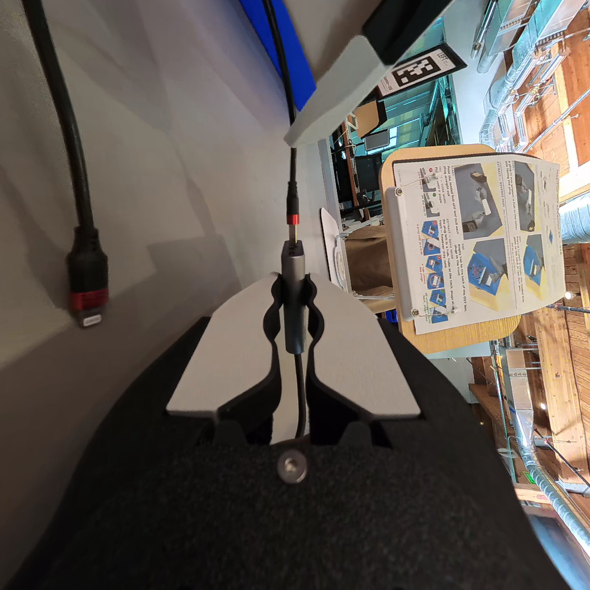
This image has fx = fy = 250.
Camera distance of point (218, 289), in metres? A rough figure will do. about 0.16 m
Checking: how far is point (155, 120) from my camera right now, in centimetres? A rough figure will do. about 13 cm
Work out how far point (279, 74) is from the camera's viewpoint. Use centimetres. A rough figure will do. about 34 cm
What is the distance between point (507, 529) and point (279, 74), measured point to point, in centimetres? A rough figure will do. about 46 cm
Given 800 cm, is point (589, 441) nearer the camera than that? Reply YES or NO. YES
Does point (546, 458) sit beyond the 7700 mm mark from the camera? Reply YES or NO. NO
